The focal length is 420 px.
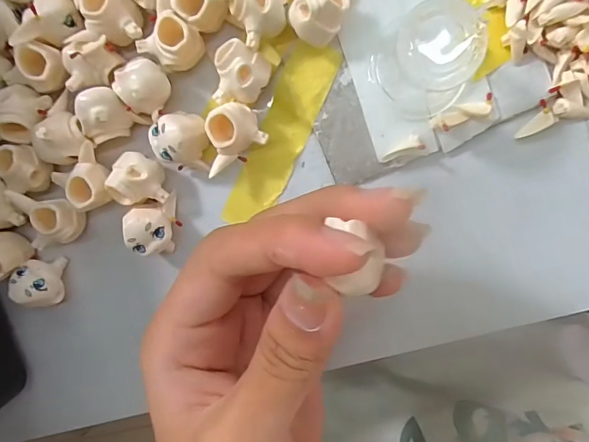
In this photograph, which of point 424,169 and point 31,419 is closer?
point 424,169

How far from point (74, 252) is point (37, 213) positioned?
0.029m

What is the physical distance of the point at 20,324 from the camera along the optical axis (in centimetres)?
19.5

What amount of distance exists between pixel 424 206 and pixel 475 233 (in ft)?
0.077

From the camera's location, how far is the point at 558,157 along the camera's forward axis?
165 mm

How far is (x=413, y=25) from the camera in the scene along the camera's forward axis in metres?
0.126

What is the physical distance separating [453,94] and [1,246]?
191 millimetres

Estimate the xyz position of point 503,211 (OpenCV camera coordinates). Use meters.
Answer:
(0.084, -0.004, 0.170)

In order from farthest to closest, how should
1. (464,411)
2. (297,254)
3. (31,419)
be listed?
(464,411), (31,419), (297,254)

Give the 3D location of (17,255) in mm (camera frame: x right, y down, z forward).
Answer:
(-117, 15, 176)

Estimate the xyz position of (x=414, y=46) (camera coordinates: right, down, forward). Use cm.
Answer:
(3.6, -5.3, 12.7)

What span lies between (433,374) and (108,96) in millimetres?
243

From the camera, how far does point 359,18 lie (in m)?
0.159

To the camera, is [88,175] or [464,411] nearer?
[88,175]

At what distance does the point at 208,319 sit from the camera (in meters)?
0.119

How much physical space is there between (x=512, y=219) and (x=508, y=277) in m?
0.023

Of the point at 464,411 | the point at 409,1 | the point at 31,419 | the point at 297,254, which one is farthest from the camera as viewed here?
the point at 464,411

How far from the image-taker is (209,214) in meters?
0.181

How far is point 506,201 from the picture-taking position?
0.169 meters

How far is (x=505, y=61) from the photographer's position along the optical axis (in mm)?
160

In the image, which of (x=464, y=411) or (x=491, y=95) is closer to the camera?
(x=491, y=95)

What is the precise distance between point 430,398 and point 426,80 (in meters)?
0.210

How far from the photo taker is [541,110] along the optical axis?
162 millimetres
